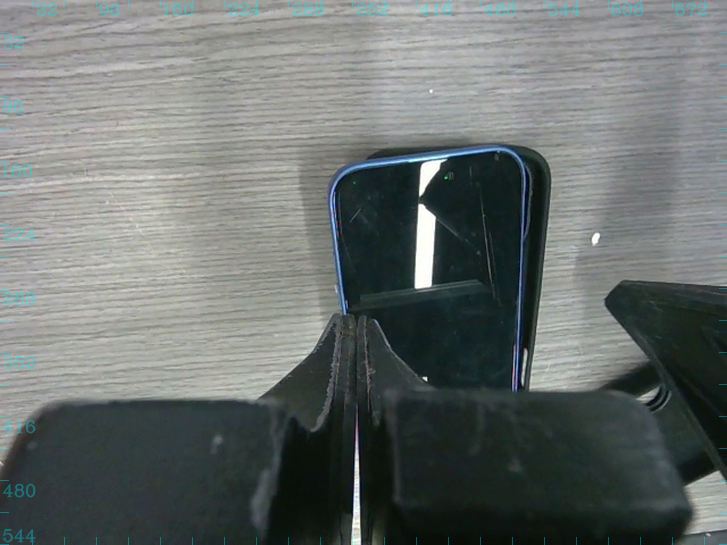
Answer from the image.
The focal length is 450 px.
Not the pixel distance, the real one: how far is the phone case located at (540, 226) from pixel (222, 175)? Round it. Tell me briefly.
My estimate is 12 cm.
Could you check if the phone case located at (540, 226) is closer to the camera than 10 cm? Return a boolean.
False
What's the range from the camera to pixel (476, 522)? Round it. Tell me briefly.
It's 3 cm away.
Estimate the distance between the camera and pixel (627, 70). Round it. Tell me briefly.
Around 17 cm.
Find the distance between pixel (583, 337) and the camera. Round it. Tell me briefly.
I'd estimate 21 cm.
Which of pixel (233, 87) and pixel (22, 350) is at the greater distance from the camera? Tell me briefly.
My answer is pixel (22, 350).
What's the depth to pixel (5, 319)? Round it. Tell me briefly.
Maybe 17 cm.
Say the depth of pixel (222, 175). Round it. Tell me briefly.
Around 16 cm.
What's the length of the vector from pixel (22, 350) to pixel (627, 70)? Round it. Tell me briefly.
Looks like 26 cm.
